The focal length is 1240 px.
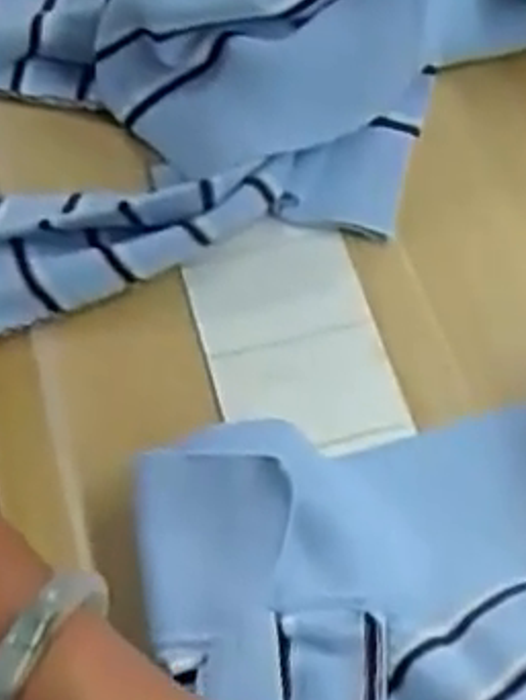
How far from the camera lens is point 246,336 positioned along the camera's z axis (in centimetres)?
54.2

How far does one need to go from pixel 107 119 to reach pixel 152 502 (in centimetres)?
21.2

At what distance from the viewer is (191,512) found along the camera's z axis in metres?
0.460

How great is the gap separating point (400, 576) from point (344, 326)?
12.7 centimetres

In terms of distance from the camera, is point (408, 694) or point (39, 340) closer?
point (408, 694)

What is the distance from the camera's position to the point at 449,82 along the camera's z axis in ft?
1.986

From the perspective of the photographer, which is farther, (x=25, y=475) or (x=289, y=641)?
(x=25, y=475)

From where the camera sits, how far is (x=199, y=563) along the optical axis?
1.486 ft

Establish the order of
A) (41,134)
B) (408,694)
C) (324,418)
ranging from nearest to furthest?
(408,694) < (324,418) < (41,134)

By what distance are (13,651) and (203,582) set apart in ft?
0.323

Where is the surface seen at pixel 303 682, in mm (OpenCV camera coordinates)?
(14, 115, 446)

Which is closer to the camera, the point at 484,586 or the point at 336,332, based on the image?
the point at 484,586

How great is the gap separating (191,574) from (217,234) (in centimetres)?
15.6

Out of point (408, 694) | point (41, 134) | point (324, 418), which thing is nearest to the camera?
point (408, 694)

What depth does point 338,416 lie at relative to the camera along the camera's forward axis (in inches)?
20.45

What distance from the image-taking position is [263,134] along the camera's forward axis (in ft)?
1.759

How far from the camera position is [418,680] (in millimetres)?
431

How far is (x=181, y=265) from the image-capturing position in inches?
21.55

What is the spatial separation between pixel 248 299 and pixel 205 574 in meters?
0.143

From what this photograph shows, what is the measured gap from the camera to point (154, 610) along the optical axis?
1.481 ft

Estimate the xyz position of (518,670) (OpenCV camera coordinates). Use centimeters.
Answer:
(8.3, 10.3, 41.7)

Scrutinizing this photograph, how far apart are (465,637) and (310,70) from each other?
0.256 m

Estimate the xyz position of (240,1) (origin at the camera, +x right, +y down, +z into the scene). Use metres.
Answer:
(-0.010, -0.154, 0.532)
